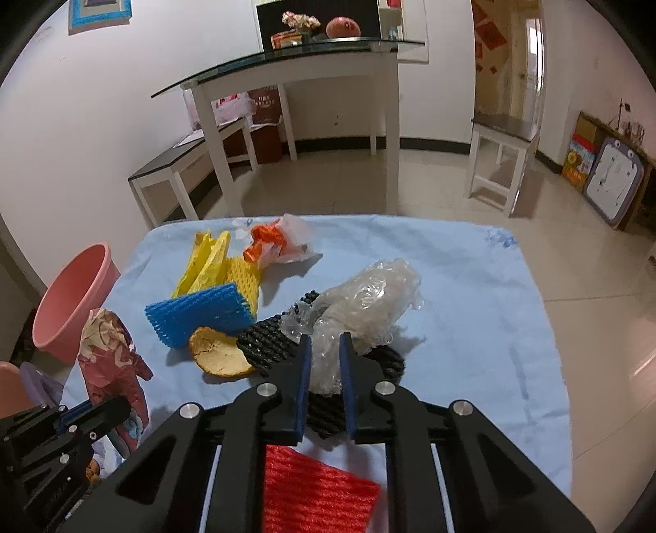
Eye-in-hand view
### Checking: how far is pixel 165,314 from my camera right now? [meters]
0.173 meters

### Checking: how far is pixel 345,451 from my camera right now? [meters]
0.135 meters

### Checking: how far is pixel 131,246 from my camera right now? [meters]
0.946 meters

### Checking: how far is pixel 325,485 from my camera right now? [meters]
0.101 meters

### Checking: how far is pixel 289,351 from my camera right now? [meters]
0.159 meters

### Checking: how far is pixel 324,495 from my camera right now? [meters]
0.096 meters

